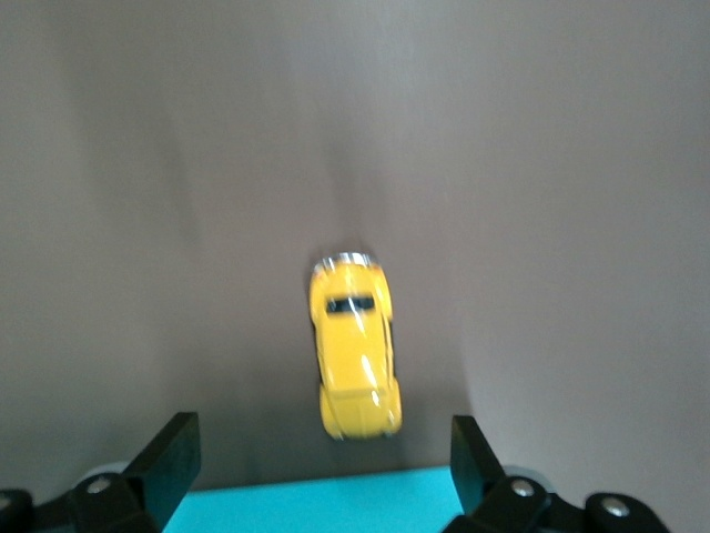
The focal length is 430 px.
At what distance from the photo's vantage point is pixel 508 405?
0.266 m

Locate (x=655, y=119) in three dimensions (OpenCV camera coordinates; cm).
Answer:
(17.0, -8.5, 24.3)

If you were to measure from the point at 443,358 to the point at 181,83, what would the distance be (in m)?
0.217

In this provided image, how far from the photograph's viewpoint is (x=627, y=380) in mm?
266

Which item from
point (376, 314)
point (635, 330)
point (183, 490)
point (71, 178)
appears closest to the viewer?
point (183, 490)

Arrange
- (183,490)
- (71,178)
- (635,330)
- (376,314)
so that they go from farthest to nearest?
1. (635,330)
2. (71,178)
3. (376,314)
4. (183,490)

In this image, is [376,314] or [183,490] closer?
[183,490]

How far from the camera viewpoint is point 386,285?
234 millimetres

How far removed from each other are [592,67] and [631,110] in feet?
0.110

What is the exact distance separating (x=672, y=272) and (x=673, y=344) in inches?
1.79

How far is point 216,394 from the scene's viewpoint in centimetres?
26.1

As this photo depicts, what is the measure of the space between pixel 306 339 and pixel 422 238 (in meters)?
0.091

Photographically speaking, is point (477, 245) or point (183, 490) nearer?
point (183, 490)

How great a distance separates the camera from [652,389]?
267 millimetres

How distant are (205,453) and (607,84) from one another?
32.2cm

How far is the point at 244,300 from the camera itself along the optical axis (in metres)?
0.253

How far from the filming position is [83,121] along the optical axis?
9.28 inches

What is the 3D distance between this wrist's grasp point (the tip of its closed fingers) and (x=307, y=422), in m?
0.109

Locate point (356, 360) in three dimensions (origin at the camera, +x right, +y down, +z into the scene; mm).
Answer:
(-1, 47, 218)

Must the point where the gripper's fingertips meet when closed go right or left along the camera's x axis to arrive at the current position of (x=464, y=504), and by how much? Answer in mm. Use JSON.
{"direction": "right", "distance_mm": 43}

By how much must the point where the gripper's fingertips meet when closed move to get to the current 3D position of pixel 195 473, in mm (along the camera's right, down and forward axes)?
(-45, 11, -16)

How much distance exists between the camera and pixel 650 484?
277 mm

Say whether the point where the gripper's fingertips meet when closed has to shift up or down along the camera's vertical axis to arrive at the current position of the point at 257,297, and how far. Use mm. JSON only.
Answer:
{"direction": "up", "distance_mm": 43}

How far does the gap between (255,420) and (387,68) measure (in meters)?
0.220

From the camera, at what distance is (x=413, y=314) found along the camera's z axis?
10.09 inches

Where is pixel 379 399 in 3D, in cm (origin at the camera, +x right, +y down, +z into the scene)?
(1.1, 6.8, 22.2)

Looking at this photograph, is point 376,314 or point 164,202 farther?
point 164,202
